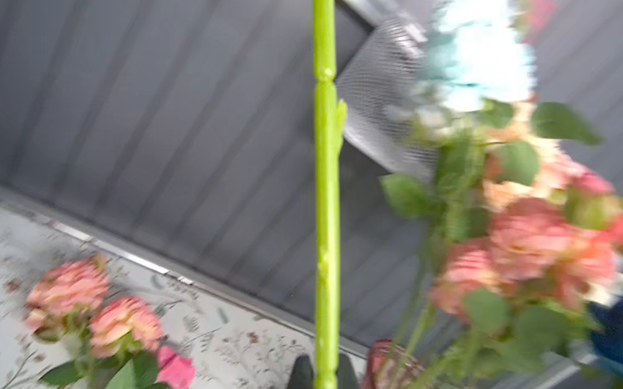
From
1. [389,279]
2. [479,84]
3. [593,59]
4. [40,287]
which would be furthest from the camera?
[389,279]

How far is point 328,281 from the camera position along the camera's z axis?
0.240 feet

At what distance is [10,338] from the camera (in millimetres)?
411

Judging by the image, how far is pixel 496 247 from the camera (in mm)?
276

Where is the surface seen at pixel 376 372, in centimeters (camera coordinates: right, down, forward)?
(6.4, 16.2, 39.0)

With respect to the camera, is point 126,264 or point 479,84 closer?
point 479,84

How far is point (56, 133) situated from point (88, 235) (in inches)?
5.35

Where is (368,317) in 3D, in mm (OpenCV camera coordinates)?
(109, 214, 742)

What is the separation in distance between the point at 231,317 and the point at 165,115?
0.300m

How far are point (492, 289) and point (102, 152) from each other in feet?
1.594

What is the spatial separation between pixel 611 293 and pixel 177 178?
48.9cm

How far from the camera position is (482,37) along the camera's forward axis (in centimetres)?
23.8

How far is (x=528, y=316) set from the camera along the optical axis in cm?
27.5

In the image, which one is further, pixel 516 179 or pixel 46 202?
pixel 46 202

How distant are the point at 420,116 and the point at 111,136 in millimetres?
403

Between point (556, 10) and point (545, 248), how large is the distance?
335mm

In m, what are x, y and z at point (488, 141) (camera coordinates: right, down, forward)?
(0.139, -0.039, 0.294)

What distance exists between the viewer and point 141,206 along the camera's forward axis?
564 mm

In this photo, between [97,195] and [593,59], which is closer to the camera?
[593,59]

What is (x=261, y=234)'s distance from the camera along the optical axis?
61.0cm

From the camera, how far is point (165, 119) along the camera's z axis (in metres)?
0.492

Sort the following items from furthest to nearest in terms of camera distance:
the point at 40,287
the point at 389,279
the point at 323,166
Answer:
1. the point at 389,279
2. the point at 40,287
3. the point at 323,166

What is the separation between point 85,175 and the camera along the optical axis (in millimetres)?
531
